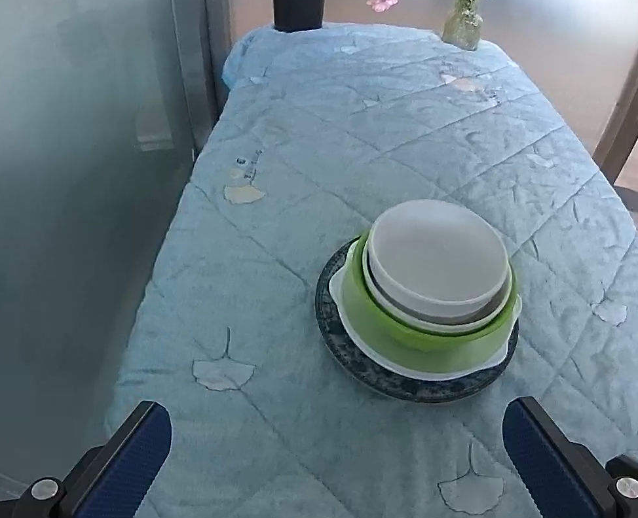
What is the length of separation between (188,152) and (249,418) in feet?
3.403

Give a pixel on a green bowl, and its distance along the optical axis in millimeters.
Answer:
(433, 342), 251 millimeters

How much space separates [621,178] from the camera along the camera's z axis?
1401 millimetres

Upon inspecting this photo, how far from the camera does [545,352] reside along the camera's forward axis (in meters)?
0.312

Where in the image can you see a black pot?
[298,6]

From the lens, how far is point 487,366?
0.922 ft

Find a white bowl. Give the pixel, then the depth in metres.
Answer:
[433,256], 0.269 metres

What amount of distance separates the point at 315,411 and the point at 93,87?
0.890 metres

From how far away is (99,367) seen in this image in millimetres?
895

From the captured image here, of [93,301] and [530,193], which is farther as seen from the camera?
[93,301]

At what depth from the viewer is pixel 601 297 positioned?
0.353m

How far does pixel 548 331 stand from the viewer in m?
0.327

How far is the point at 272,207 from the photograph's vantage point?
1.397ft

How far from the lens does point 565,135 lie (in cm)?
57.9

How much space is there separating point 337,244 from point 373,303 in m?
0.133

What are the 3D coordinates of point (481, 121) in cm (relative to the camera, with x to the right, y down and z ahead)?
(25.6, -22.1, 57.6)

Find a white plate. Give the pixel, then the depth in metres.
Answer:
[418,375], 0.273 metres

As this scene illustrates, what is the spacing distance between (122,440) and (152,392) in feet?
0.730

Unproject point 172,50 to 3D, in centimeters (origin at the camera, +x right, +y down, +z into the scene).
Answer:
(-37.7, -53.8, 88.2)

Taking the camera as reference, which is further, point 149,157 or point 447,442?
point 149,157

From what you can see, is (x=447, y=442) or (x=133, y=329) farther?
(x=133, y=329)
